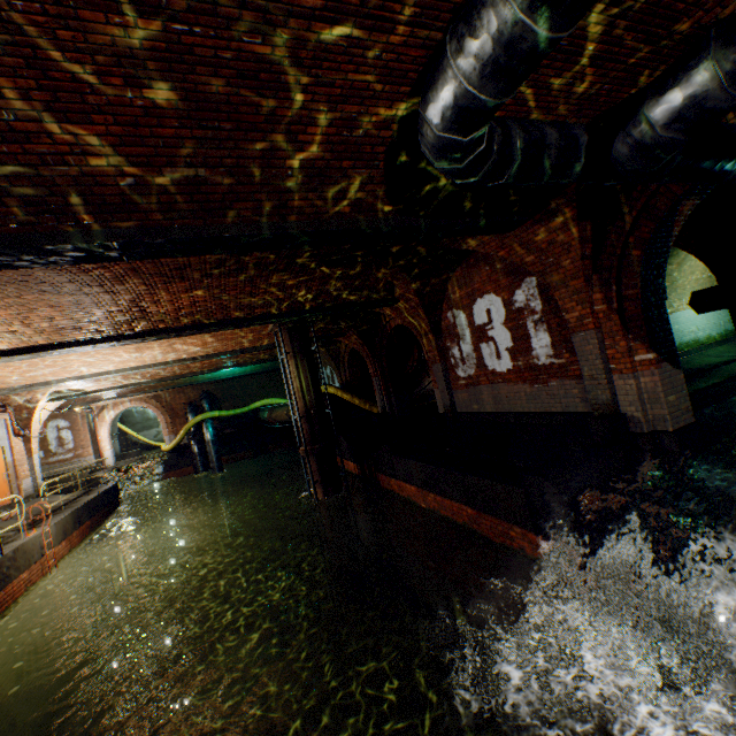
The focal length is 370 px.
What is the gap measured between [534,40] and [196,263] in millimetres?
5382

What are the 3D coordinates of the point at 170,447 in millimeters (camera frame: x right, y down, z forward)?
(-12955, 5250, 24172)

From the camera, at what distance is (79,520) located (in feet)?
44.1

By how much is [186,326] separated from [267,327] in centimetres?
402

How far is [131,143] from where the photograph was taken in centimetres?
314

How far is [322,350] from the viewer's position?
19469mm

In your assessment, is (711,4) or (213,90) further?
(711,4)

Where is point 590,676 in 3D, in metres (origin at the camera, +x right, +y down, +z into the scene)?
(3.30, 4.57, 5.45)

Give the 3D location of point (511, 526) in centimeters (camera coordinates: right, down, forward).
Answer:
(250, 276, 643)

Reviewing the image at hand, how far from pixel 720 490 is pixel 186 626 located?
16.4 metres

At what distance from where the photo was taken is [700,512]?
463 cm

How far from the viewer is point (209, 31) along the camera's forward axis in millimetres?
2467

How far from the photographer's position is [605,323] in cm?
641

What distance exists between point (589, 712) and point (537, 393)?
536 cm

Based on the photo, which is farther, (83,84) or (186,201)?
(186,201)

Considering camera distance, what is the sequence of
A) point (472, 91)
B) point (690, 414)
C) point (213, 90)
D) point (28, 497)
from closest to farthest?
1. point (472, 91)
2. point (213, 90)
3. point (690, 414)
4. point (28, 497)

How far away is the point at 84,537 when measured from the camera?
13648 millimetres

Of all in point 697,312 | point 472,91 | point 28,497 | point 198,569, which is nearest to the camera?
point 472,91

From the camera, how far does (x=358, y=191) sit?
14.9 feet

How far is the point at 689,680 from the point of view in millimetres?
4332

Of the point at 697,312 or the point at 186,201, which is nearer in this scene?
the point at 186,201

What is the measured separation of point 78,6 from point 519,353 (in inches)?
329

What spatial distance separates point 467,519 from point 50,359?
38.6ft
